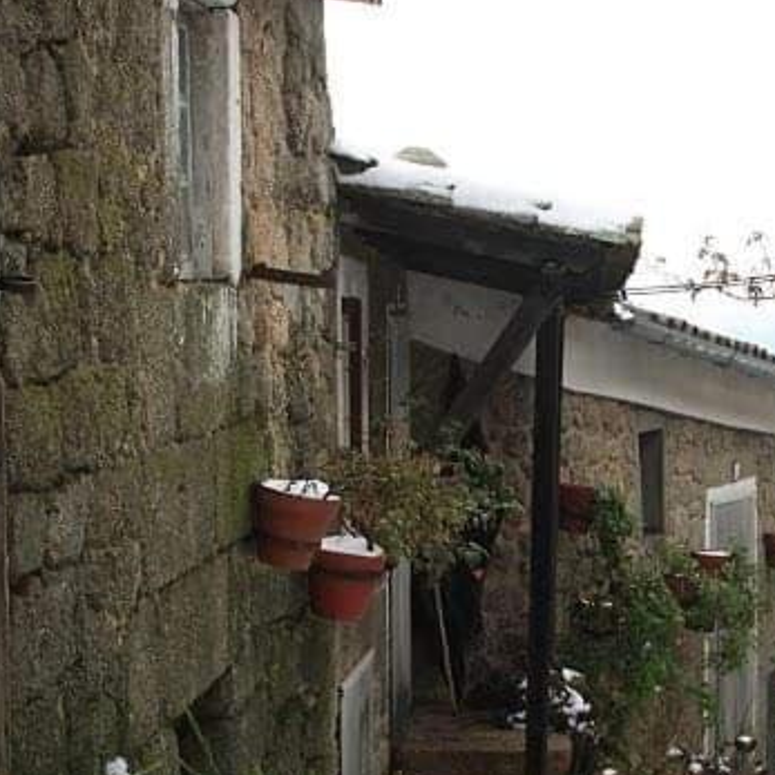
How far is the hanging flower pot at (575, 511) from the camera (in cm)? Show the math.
Endpoints: (578, 483), (578, 533)
Physical size ~ 26.8 cm
Size in pixels = 533 - 483 = 50 px
Focal length ~ 1940 px
Distance from the camera = focal length * physical size / size in pixels = 1940 * 26.8 / 50 = 1039.8 cm
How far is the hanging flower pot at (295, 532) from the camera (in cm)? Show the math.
Endpoints: (295, 479), (295, 572)
Physical size ~ 28.6 cm
Size in pixels = 572 - 479 = 93 px
Distance from the camera = focal length * physical size / size in pixels = 1940 * 28.6 / 93 = 596.6 cm
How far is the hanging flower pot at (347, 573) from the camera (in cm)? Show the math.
Endpoints: (347, 534), (347, 622)
Physical size ~ 31.1 cm
Size in pixels = 622 - 534 = 88 px
Distance from the camera = focal length * physical size / size in pixels = 1940 * 31.1 / 88 = 685.6 cm
